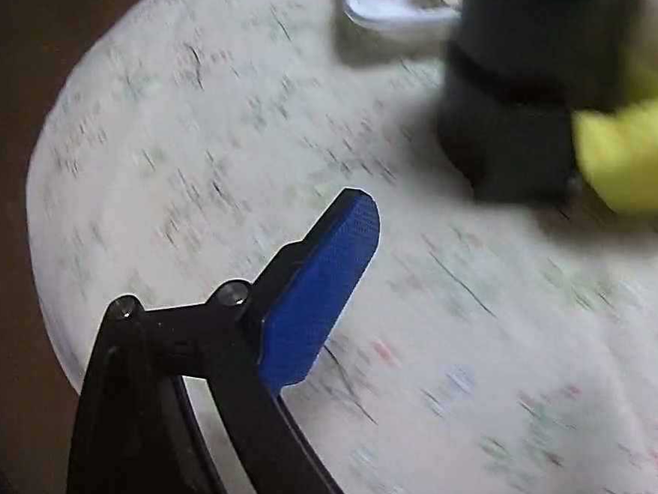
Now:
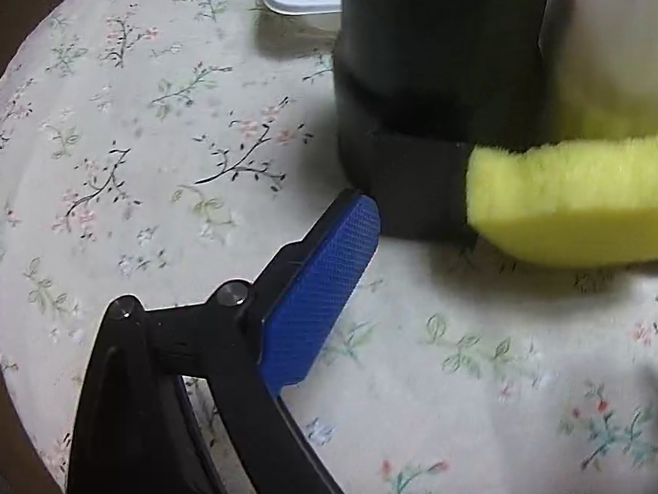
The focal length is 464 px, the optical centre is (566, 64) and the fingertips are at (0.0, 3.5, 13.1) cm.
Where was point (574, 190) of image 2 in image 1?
out of view
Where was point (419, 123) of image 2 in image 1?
[534, 99]
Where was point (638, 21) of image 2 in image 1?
out of view
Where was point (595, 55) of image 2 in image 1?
out of view
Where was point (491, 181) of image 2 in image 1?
[597, 138]
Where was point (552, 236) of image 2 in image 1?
[643, 181]
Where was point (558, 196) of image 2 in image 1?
[652, 142]
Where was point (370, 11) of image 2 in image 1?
[495, 13]
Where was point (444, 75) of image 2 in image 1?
[556, 58]
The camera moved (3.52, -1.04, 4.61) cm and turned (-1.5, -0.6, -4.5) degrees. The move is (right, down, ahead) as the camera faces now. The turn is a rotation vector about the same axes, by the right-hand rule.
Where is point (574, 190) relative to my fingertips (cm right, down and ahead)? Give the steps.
In image 1: out of view, so can't triangulate
Depth by eye: about 12.9 cm
Right of the camera = (x - centre x) * depth / focal length = (574 - 566) * 12.9 / 464 = 0.2 cm
Down from the camera = (y - centre y) * depth / focal length = (190 - 64) * 12.9 / 464 = 3.5 cm
Offset = (right, down, depth) - fingertips = (0.2, 3.5, 12.9) - (0.0, 3.5, 13.1) = (0.2, 0.0, -0.2) cm
Between the fingers? yes
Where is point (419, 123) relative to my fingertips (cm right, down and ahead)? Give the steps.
In image 1: (534, 99)
Lens distortion: small
Corrected for the turn = (534, 99) rotated by (1.5, 0.6, 4.5) degrees = (537, 84)
Shift in x = 537 - 419 = 118 px
Pixels from centre = 537 - 566 = -29 px
Depth = (focal length * move right - pixels from centre * move ahead) / shift = (464 * 3.52 - (-29) * 4.61) / 118 = (1633.28 - (-133.69)) / 118 = 1766.97 / 118 = 15.0 cm
Right of the camera: about -4.9 cm
Down from the camera: about 2.0 cm
Offset = (right, down, depth) - fingertips = (-4.9, 2.0, 15.0) - (0.0, 3.5, 13.1) = (-4.9, -1.5, 1.9) cm
Between the fingers? no
